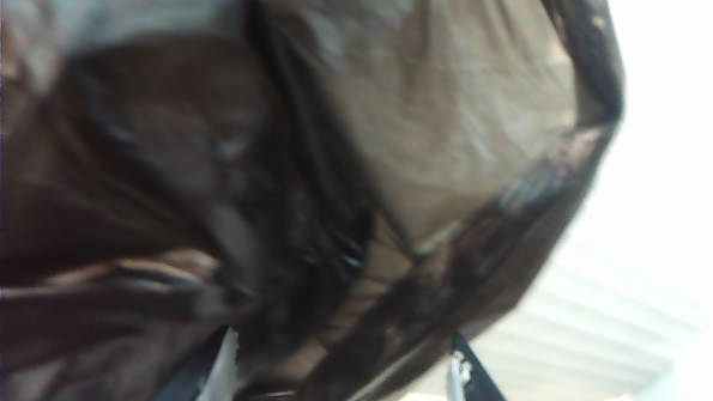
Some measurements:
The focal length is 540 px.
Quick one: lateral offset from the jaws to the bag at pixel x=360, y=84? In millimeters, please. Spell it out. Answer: Three millimetres right.
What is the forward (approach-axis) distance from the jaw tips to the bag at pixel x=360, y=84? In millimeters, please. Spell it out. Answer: Twenty millimetres.
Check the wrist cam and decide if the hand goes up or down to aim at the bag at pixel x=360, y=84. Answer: Up.
